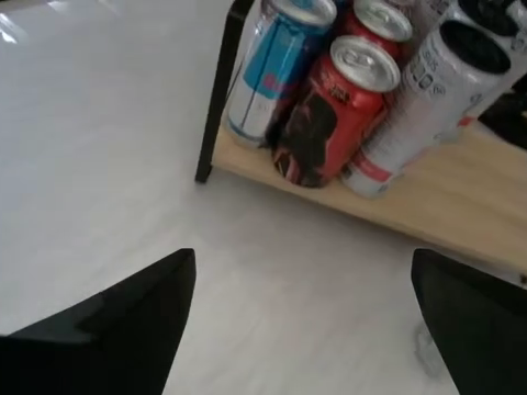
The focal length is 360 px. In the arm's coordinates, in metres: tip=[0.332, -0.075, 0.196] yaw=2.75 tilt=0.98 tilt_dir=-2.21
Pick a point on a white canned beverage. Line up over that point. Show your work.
White canned beverage: at (457, 67)
Going straight down, the gripper lands at: (193, 365)
Error right in the image ≈ 0.116 m
Error up in the image ≈ 0.149 m
Image right, in the arm's axes = (cos(yaw), sin(yaw)) = (cos(2.75), sin(2.75)) = (-0.924, 0.382)
Image up, in the arm's axes = (-sin(yaw), cos(yaw)) = (-0.382, -0.924)
Move = error right × image right + error up × image up = 0.116 × (-0.924, 0.382) + 0.149 × (-0.382, -0.924) = (-0.164, -0.093) m
Target = tip + move = (0.332, -0.075) + (-0.164, -0.093) = (0.168, -0.168) m
Length of the move = √((-0.164)² + (-0.093)²) = 0.189 m
Lined up before moving (within 0.02 m)? 0.189 ≥ 0.02, so no
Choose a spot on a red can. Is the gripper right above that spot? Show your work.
Red can: at (377, 22)
Going straight down, the gripper lands at: (193, 365)
Error right in the image ≈ 0.088 m
Error up in the image ≈ 0.225 m
Image right, in the arm's axes = (cos(yaw), sin(yaw)) = (cos(2.75), sin(2.75)) = (-0.924, 0.382)
Image up, in the arm's axes = (-sin(yaw), cos(yaw)) = (-0.382, -0.924)
Move = error right × image right + error up × image up = 0.088 × (-0.924, 0.382) + 0.225 × (-0.382, -0.924) = (-0.167, -0.174) m
Target = tip + move = (0.332, -0.075) + (-0.167, -0.174) = (0.165, -0.249) m
Length of the move = √((-0.167)² + (-0.174)²) = 0.241 m
Lined up (within 0.02 m)? 0.241 ≥ 0.02, so no
